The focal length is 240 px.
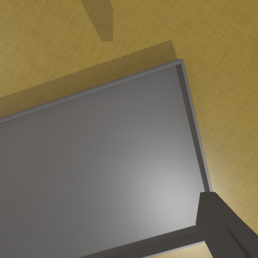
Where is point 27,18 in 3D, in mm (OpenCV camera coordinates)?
(-76, -82, 171)

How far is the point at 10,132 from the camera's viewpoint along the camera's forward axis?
0.626 ft

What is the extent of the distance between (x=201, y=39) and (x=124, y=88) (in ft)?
0.229

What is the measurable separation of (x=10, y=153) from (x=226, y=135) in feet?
0.616

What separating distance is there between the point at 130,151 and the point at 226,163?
0.088 m

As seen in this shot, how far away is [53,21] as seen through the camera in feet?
0.568

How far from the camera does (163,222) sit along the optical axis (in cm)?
23.2

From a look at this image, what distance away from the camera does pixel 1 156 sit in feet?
0.642

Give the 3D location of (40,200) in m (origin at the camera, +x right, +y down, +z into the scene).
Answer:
(-0.081, 0.066, 0.212)

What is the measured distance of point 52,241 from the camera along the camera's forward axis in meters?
0.226

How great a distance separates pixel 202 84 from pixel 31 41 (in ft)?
0.456

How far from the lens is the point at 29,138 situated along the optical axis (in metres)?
0.194

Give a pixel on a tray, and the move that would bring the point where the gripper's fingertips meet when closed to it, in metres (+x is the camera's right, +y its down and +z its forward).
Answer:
(82, 172), offset (-0.021, 0.001, 0.097)

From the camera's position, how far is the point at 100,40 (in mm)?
181

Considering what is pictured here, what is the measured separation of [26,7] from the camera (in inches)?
6.63
